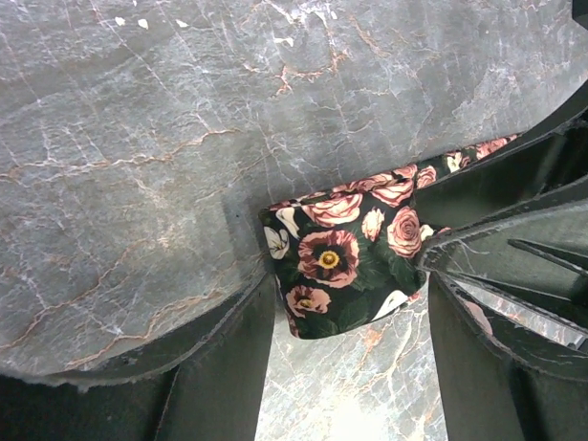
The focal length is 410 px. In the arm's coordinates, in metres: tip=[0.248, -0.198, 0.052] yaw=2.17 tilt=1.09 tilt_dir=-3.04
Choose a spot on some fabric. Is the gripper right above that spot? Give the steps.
Fabric: pixel (347, 233)
Where the gripper would land: (343, 281)
Gap right in the image ≈ 0.001 m
Gap up in the image ≈ 0.017 m
Image right, in the arm's axes = (cos(yaw), sin(yaw)) = (cos(2.17), sin(2.17)) = (-0.564, 0.826)
Image up, in the arm's axes = (-sin(yaw), cos(yaw)) = (-0.826, -0.564)
Move = gap right × image right + gap up × image up = 0.001 × (-0.564, 0.826) + 0.017 × (-0.826, -0.564) = (-0.015, -0.009) m
Goal = tip + move = (0.248, -0.198) + (-0.015, -0.009) = (0.233, -0.207) m
Length of the move = √((-0.015)² + (-0.009)²) = 0.017 m
Lined up (within 0.02 m)? 0.017 < 0.02, so yes
